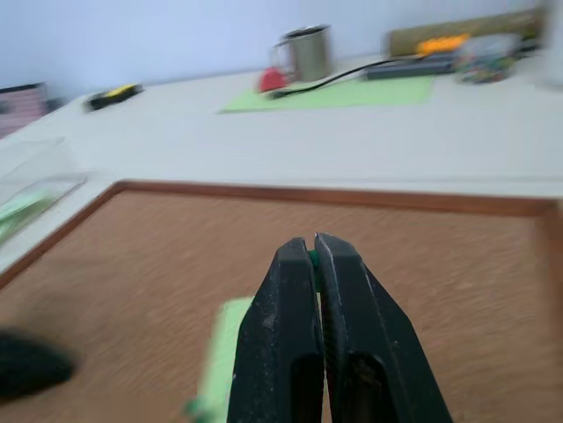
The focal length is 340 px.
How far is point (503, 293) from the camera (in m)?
0.167
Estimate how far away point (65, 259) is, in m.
0.274
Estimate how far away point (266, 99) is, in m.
0.510
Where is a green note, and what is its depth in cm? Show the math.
Pixel: (315, 99)
Endpoints: (237, 97), (430, 89)
Size in the image = √((430 − 237)² + (97 − 89)²) = 193 px
Physical size ≈ 28.2 cm
Distance from the camera = focal length × physical size ÷ size in the image = 340 × 28.2 ÷ 193 = 49.7 cm
